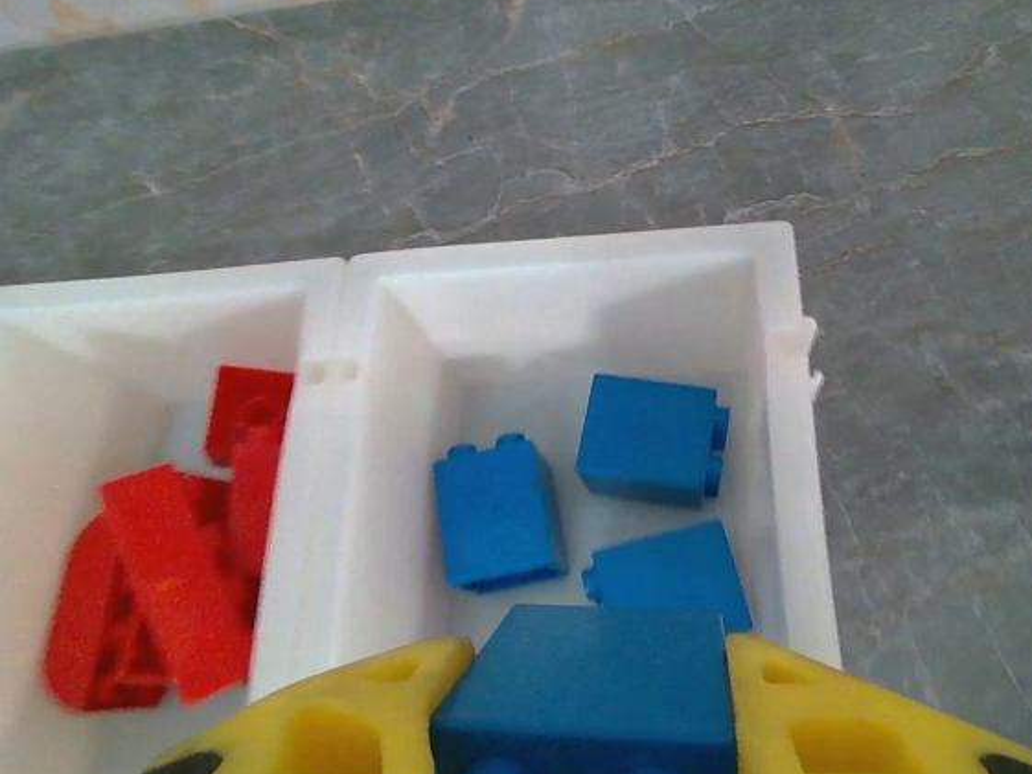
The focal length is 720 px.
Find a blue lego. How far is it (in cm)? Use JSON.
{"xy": [582, 738], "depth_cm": 6.6}
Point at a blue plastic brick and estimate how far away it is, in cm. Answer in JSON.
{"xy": [655, 434], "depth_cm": 21.5}
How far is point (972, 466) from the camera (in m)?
0.232
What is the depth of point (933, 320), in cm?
25.1
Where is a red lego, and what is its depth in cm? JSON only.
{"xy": [166, 550], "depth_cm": 19.2}
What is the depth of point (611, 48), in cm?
31.7
